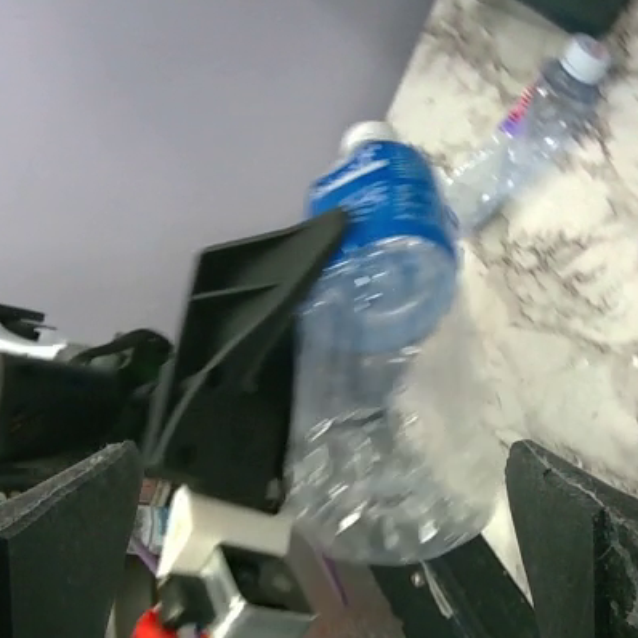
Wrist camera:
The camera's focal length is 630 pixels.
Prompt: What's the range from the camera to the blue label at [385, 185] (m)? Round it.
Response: 0.23 m

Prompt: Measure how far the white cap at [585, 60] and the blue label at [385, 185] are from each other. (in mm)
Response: 295 mm

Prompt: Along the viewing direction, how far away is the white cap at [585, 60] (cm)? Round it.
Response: 44 cm

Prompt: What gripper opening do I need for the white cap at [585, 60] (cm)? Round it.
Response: 3 cm

